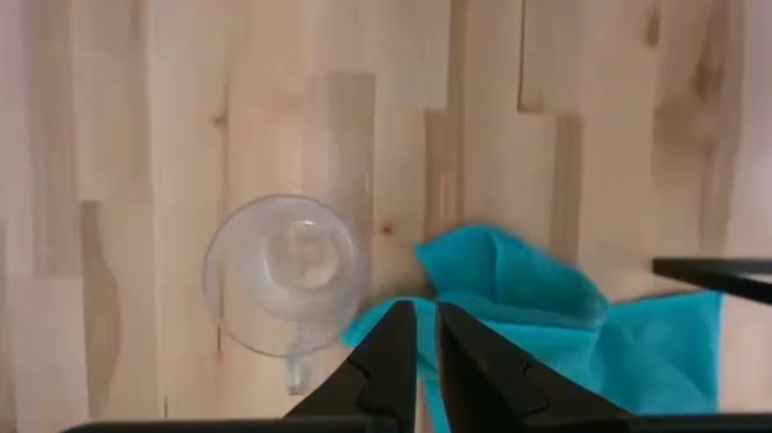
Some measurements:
Aiming the tool tip at the teal cloth at (562, 322) without moving forward requires 8.4 cm right and 7.3 cm down.
Measured along the approach axis, the fingertips are short of the teal cloth at (562, 322) by 12.5 cm.
